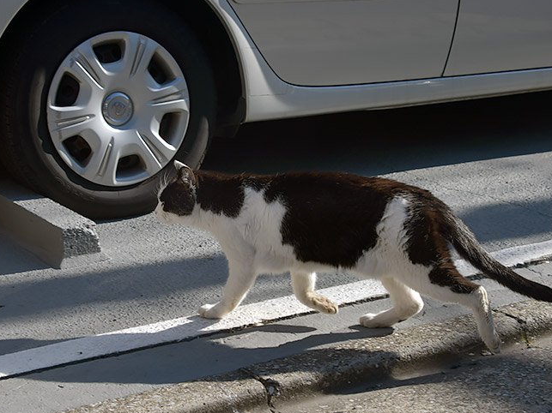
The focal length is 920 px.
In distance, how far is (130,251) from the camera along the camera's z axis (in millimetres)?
3996

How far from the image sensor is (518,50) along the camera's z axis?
5.08m

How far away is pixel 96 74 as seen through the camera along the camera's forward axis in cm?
407

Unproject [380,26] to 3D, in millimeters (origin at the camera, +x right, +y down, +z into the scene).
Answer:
(533, -916, 4673)

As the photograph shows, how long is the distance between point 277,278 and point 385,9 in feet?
5.28

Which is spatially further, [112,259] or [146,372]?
[112,259]

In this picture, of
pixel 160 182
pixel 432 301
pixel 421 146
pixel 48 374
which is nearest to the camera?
pixel 48 374

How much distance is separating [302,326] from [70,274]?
1025 mm

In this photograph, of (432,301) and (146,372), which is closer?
(146,372)

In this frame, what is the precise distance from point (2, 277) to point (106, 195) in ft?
2.20

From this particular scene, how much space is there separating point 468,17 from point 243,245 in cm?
230

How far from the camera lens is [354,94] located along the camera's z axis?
186 inches

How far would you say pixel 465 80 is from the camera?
5.01m

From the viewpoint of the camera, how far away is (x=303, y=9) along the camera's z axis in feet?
14.6

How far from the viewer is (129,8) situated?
4141 millimetres

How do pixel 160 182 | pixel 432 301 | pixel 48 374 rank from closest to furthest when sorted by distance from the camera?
1. pixel 48 374
2. pixel 432 301
3. pixel 160 182

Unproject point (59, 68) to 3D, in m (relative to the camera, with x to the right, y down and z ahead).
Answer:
(-0.94, -0.61, 4.00)

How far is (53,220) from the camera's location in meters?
3.83

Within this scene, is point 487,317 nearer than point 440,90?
Yes

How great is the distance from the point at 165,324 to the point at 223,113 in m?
1.67

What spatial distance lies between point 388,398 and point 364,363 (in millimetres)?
159

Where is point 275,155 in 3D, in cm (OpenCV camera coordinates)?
(-1, -30, 534)

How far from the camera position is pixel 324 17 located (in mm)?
4510
